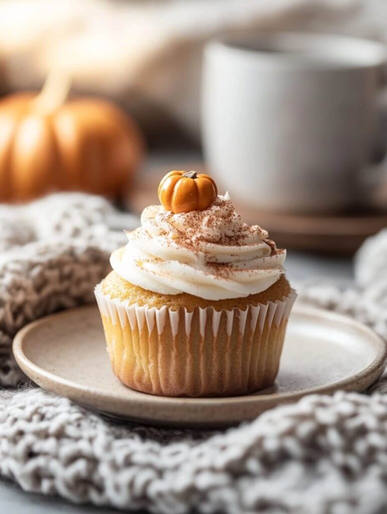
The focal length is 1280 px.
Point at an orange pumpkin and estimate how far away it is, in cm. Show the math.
Position in the image: (186, 191)
Endpoints: (157, 191), (217, 190)
Span in the image = √((217 - 157)² + (191 - 190)²) = 60 px
True span ≈ 2.1 cm
Distance = focal length × true span / span in the image = 1280 × 2.1 / 60 = 44.8 cm
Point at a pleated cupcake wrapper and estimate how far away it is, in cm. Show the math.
Position in the image: (207, 335)
Endpoints: (107, 341), (281, 346)
Span in the image = √((281 - 107)² + (346 - 341)²) = 174 px
True span ≈ 6.0 cm
Distance = focal length × true span / span in the image = 1280 × 6.0 / 174 = 44.1 cm
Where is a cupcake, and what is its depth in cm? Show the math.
Position in the image: (195, 297)
Endpoints: (190, 172), (198, 394)
Span in the image = √((198 - 190)² + (394 - 172)²) = 222 px
True span ≈ 7.7 cm
Distance = focal length × true span / span in the image = 1280 × 7.7 / 222 = 44.4 cm
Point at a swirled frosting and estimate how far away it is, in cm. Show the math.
Position in the image: (200, 253)
Endpoints: (113, 252), (284, 258)
Span in the image = √((284 - 113)² + (258 - 252)²) = 171 px
True span ≈ 5.9 cm
Distance = focal length × true span / span in the image = 1280 × 5.9 / 171 = 44.2 cm
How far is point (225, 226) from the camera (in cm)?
44.7
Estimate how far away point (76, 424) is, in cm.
41.0
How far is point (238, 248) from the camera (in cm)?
44.1
